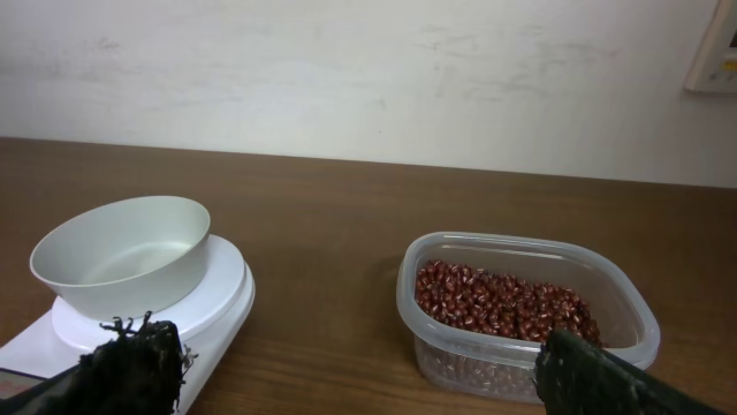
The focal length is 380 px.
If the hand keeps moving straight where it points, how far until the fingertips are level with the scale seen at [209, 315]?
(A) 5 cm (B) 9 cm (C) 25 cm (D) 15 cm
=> D
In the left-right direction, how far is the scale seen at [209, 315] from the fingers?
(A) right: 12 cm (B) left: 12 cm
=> B
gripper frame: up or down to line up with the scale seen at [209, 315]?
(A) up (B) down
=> B
